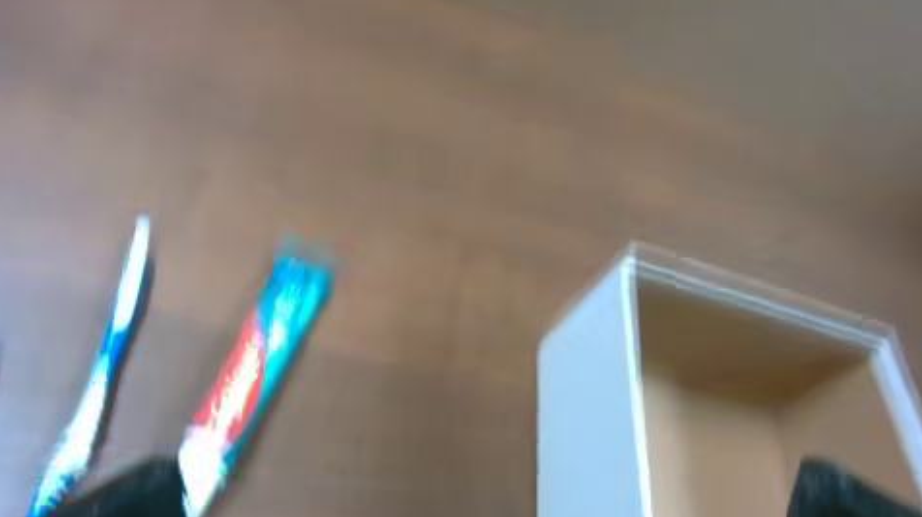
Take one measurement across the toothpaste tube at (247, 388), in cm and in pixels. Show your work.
Actual size ≈ 2.5 cm
Edge pixels: (220, 374), (268, 399)
Size in the image = √((268 - 220)² + (399 - 374)²) = 54 px
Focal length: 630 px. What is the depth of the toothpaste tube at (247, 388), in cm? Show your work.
Depth = focal length × actual size / size in the image = 630 × 2.5 / 54 = 29.2 cm
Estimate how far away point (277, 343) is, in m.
0.32
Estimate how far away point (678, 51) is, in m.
0.60
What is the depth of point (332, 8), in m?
0.51
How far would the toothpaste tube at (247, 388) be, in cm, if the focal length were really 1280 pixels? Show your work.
Depth = focal length × actual size / size in the image = 1280 × 2.5 / 54 = 59.3 cm
